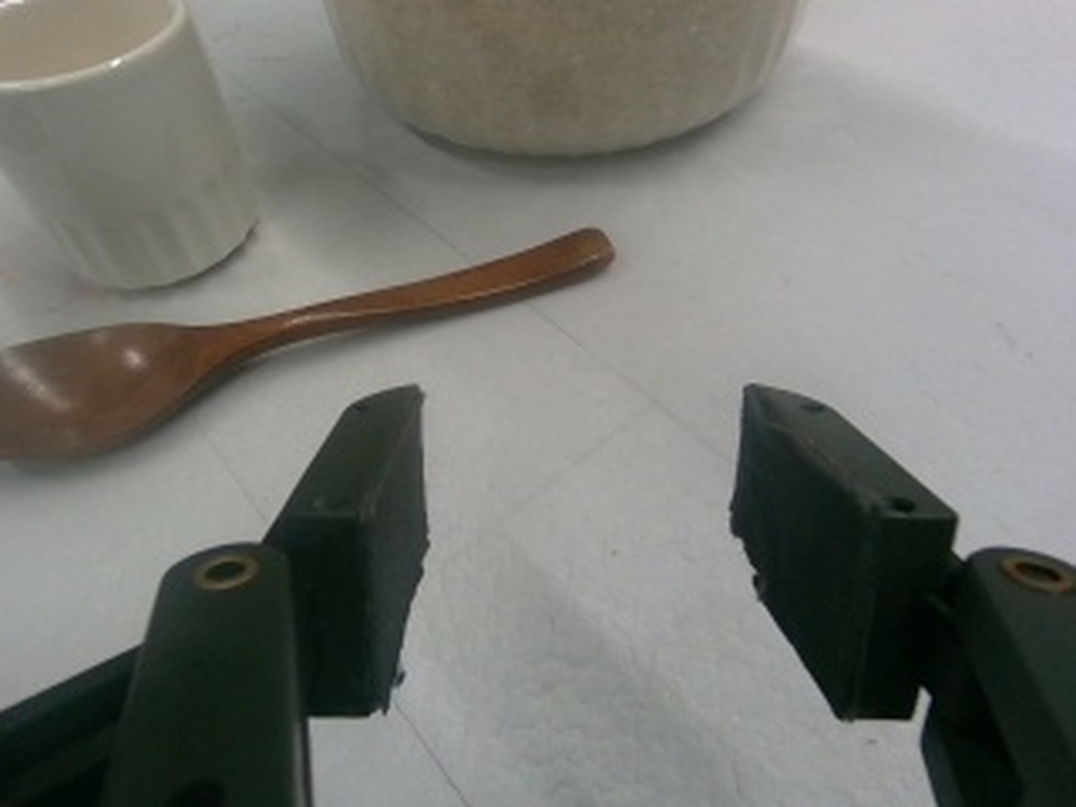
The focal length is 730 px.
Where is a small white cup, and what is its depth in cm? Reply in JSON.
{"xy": [79, 79], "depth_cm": 17.1}
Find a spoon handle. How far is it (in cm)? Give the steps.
Pixel: (559, 260)
Edge pixels: (213, 354), (609, 247)
Size in the image = √((609 − 213)² + (354 − 247)²) = 410 px
True size ≈ 11.5 cm
Distance = focal length × true size / size in the image = 730 × 11.5 / 410 = 20.5 cm
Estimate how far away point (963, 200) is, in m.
0.230
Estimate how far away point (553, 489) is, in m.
0.172
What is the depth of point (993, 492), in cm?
16.5
